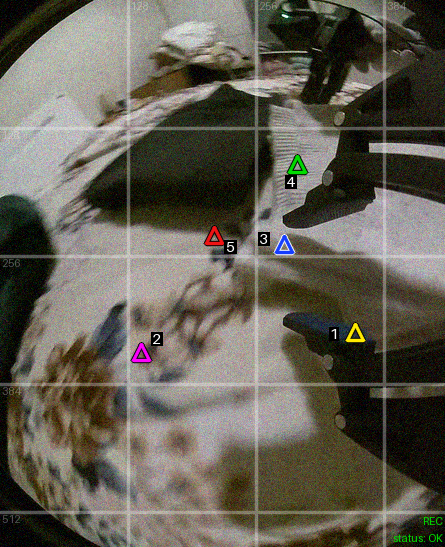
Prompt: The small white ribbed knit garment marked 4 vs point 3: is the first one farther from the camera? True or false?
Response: true

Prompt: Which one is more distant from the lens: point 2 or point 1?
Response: point 2

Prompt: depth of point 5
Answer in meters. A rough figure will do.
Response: 0.19

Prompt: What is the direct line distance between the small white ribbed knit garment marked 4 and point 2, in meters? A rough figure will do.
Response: 0.22

